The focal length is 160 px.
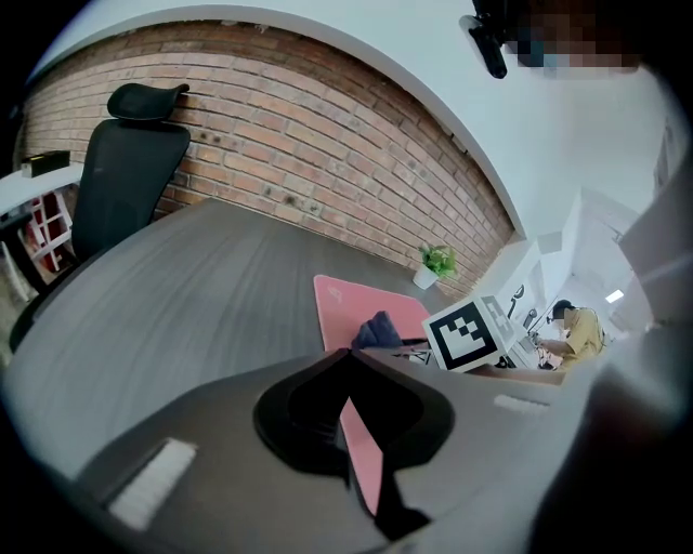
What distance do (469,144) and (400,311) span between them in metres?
0.77

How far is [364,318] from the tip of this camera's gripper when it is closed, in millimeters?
243

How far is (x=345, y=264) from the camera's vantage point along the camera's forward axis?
544mm

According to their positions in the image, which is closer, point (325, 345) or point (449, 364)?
point (449, 364)

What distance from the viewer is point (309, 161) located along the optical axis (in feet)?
1.71

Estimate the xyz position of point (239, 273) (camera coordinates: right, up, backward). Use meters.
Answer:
(-0.209, -0.002, -0.279)

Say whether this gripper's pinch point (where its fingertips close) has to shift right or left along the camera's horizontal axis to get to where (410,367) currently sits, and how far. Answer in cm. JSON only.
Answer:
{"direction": "right", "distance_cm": 2.5}

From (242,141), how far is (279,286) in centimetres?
55.4

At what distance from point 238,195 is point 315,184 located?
11.72 inches

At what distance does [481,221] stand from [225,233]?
1.28 m

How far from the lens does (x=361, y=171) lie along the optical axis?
1.901 ft

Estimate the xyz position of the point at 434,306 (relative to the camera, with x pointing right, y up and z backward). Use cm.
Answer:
(35.0, -14.1, -61.5)

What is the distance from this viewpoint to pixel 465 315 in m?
0.14

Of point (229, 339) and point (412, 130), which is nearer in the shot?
point (229, 339)

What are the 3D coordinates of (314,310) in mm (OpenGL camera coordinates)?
(-66, -72, -302)

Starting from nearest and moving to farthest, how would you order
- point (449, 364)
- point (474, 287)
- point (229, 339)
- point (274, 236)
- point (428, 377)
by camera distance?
1. point (428, 377)
2. point (449, 364)
3. point (229, 339)
4. point (274, 236)
5. point (474, 287)

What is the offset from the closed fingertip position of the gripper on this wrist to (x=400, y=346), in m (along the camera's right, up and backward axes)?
(0.061, -0.047, -0.093)

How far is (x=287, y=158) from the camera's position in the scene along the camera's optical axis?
0.49 metres

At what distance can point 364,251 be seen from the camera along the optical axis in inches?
30.40

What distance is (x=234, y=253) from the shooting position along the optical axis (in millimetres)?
314

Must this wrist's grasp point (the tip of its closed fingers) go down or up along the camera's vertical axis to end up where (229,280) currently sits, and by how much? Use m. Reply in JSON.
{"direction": "up", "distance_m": 0.038}

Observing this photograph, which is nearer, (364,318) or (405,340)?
(405,340)

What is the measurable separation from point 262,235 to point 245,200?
9.29 inches

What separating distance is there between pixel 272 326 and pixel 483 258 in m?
1.42

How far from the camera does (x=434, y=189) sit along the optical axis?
682mm

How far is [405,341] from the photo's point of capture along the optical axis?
0.26 metres

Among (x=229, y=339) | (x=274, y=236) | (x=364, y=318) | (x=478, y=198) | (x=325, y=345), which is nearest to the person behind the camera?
(x=229, y=339)
